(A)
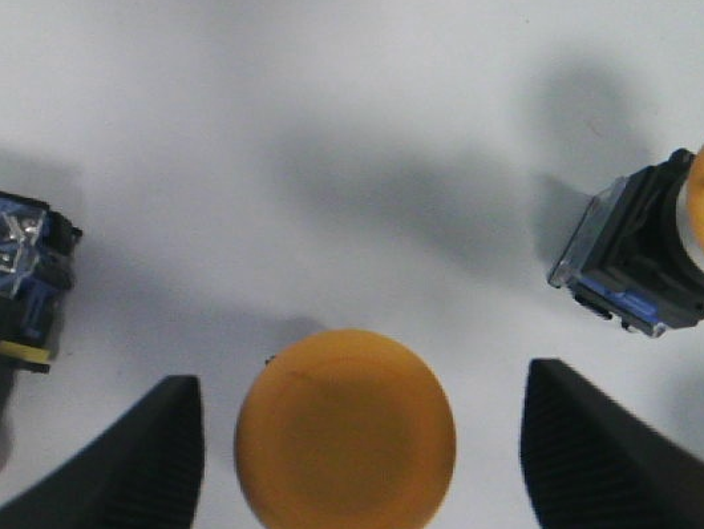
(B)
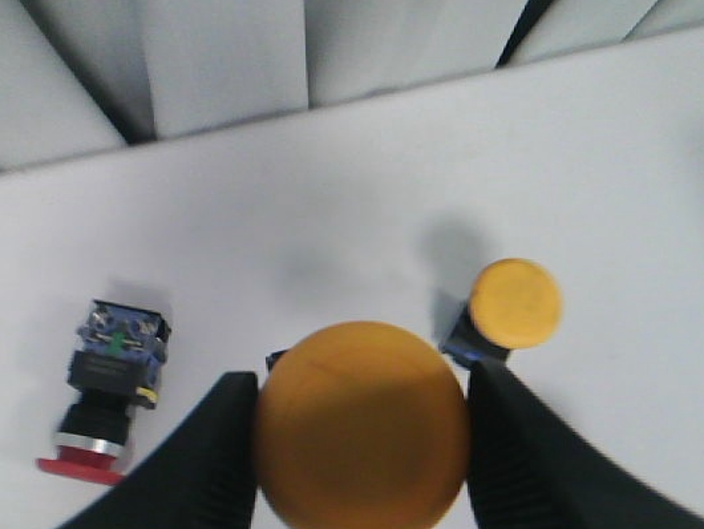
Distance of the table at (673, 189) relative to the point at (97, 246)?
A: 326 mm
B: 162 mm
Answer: A
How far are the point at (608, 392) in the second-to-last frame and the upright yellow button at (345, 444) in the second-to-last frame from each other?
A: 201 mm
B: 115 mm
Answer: B
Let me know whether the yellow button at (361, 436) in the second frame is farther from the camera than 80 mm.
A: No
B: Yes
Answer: B
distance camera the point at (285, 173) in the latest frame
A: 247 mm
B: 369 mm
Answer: B
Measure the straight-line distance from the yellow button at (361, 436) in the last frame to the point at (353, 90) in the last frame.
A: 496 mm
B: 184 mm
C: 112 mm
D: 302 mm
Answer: D
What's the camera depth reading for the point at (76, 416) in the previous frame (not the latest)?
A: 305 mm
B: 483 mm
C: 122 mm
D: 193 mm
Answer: D
